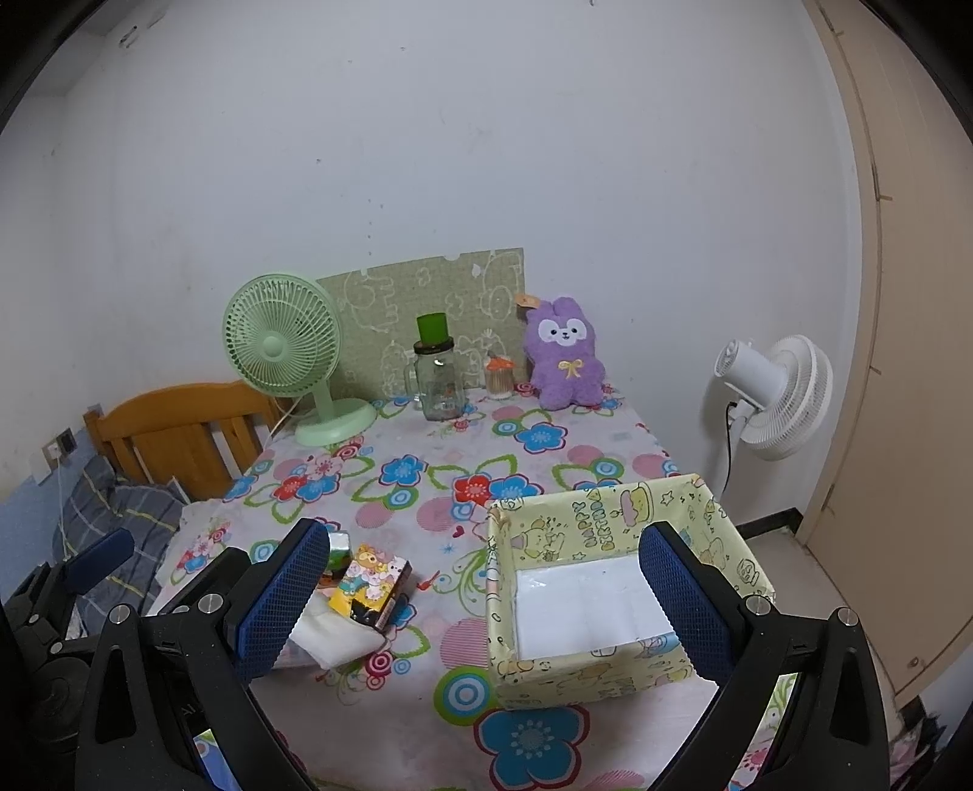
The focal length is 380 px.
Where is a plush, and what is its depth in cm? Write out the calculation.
Pixel: (559, 339)
Edge pixels: (531, 360), (595, 348)
Size in the image = √((595 − 531)² + (360 − 348)²) = 65 px
True size ≈ 12.0 cm
Depth = focal length × true size / size in the image = 380 × 12.0 / 65 = 70.2 cm
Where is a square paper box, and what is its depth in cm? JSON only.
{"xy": [579, 627], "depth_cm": 27.9}
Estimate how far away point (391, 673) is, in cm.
26.2
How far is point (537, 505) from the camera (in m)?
0.306
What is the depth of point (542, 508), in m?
0.307
